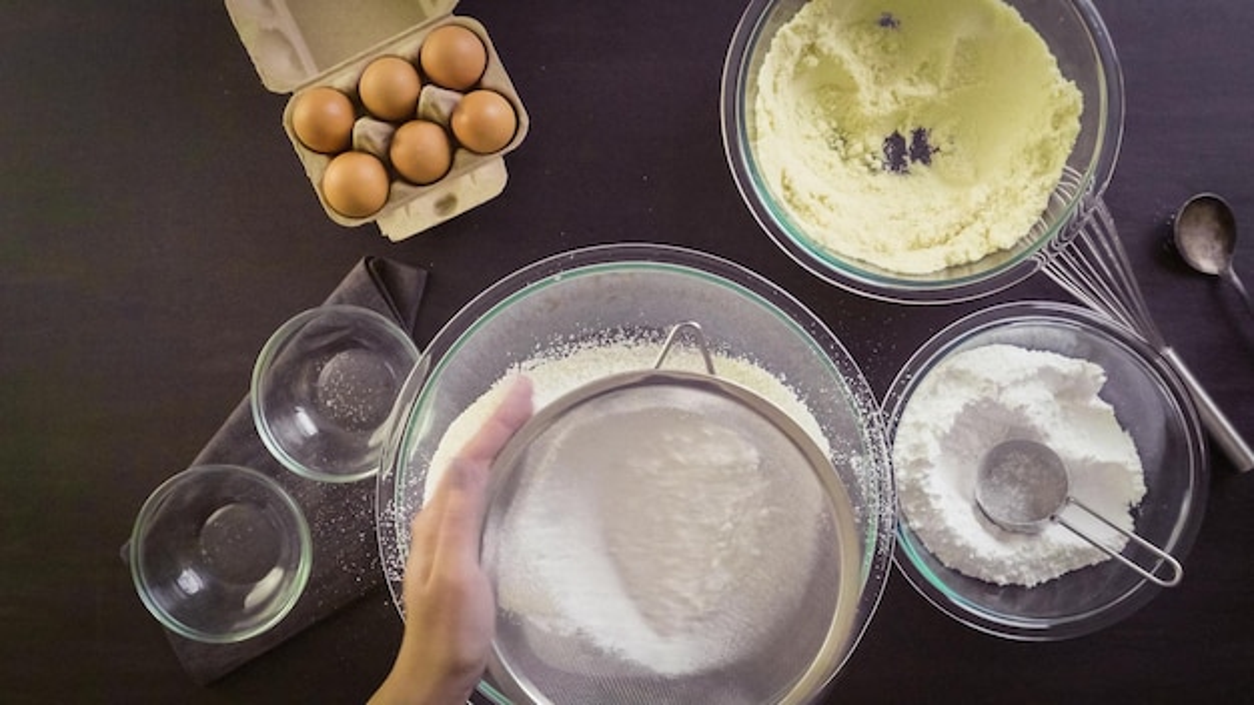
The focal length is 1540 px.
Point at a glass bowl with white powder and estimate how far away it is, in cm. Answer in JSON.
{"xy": [1092, 439], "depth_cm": 104.4}
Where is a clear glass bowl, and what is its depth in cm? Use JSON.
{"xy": [1136, 415], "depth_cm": 104.9}
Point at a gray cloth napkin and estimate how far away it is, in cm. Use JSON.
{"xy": [319, 501], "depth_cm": 105.0}
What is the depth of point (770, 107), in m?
1.01
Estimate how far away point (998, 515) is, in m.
1.04
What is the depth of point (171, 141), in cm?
105.8
